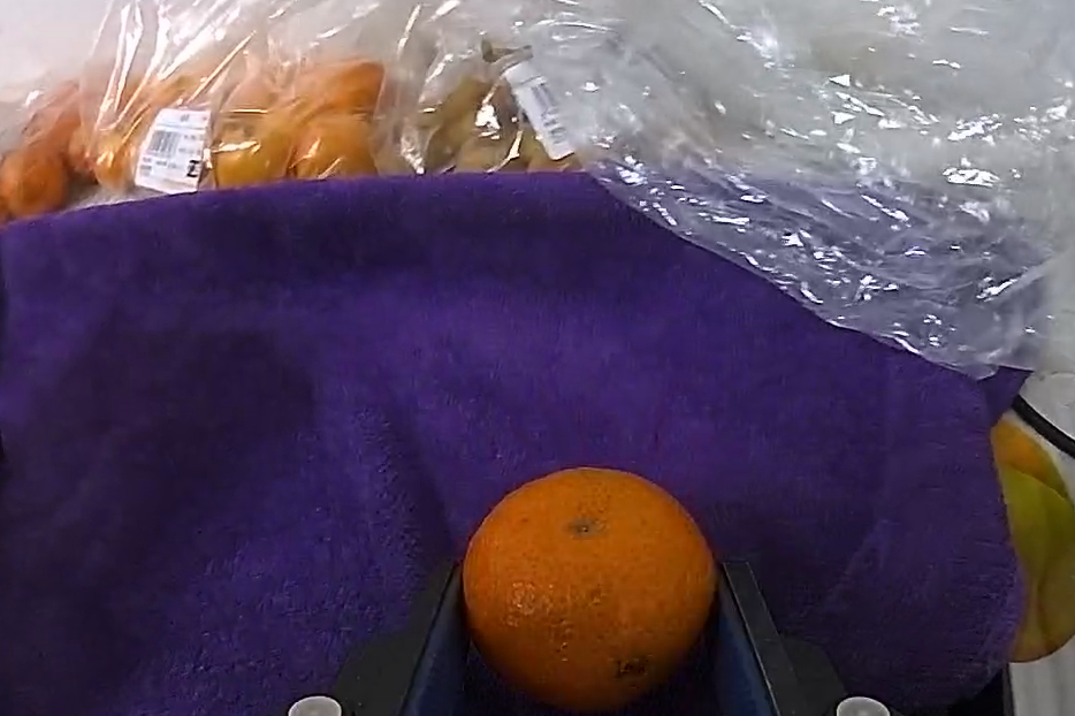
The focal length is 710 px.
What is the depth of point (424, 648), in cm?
8.9
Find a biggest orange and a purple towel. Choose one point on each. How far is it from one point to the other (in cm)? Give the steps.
Biggest orange: pixel (589, 573), depth ≈ 10.2 cm
Purple towel: pixel (258, 408), depth ≈ 17.7 cm
Offset in the image plane ≈ 9.2 cm
Depth offset = 17.7 − 10.2 = 7.5 cm
Distance = √(offset in the image plane² + depth offset²) = √(9.2² + 7.5²) = 11.9 cm
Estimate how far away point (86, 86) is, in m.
0.288
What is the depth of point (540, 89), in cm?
20.4
